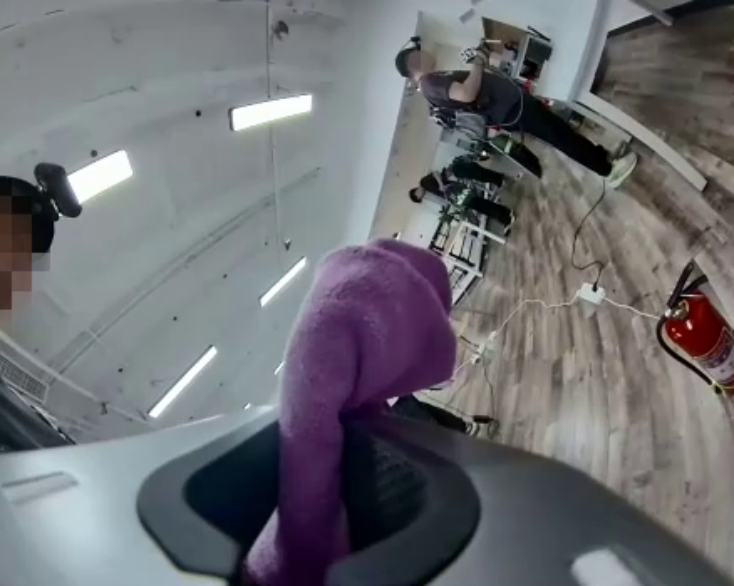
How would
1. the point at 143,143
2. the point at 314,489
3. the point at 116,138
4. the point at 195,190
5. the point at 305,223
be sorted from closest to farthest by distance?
the point at 314,489 → the point at 116,138 → the point at 143,143 → the point at 195,190 → the point at 305,223

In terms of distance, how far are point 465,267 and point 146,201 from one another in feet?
14.810

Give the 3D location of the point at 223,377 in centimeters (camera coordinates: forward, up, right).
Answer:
(490.0, -193.6, -311.3)

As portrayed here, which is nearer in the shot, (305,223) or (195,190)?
(195,190)

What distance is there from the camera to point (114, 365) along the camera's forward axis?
81.74 inches

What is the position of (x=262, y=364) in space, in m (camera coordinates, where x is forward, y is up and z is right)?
(5.666, -1.761, -2.484)

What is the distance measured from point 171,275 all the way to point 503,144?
3226mm

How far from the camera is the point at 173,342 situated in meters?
2.981

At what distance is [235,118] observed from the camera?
157.8 cm

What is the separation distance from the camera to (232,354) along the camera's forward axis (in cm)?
472.5

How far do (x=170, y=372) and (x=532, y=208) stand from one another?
561.4cm

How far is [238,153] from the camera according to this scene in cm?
243.5

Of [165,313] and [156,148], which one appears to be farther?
[165,313]

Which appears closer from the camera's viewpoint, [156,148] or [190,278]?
[156,148]

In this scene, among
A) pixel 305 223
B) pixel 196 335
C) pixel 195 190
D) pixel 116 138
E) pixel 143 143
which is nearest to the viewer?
pixel 116 138

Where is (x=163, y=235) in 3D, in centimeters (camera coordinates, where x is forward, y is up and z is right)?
(203.3, 60.0, -205.7)

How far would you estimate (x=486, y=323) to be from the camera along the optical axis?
2907 mm

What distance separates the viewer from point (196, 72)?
141.0 centimetres

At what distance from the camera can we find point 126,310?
1950 millimetres

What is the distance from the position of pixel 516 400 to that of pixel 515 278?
147.1cm

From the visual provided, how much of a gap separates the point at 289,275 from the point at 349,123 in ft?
8.363

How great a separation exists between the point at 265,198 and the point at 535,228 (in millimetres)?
3439

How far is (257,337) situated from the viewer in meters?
5.445
